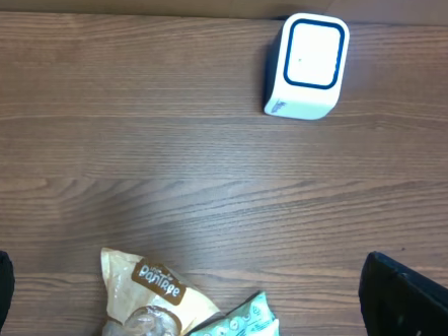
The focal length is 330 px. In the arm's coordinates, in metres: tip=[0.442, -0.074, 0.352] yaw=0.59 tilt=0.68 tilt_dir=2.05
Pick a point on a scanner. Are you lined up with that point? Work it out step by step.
Scanner: pixel (306, 66)
Going straight down, the gripper lands at: (157, 237)
Gap right in the image ≈ 0.187 m
Gap up in the image ≈ 0.219 m
Image right, in the arm's axes = (cos(yaw), sin(yaw)) = (cos(0.59), sin(0.59)) = (0.831, 0.556)
Image up, in the arm's axes = (-sin(yaw), cos(yaw)) = (-0.556, 0.831)
Move = gap right × image right + gap up × image up = 0.187 × (0.831, 0.556) + 0.219 × (-0.556, 0.831) = (0.034, 0.286) m
New position = tip + move = (0.442, -0.074) + (0.034, 0.286) = (0.476, 0.212) m
Length of the move = √(0.034² + 0.286²) = 0.288 m
Lined up (within 0.02 m)? 0.288 ≥ 0.02, so no
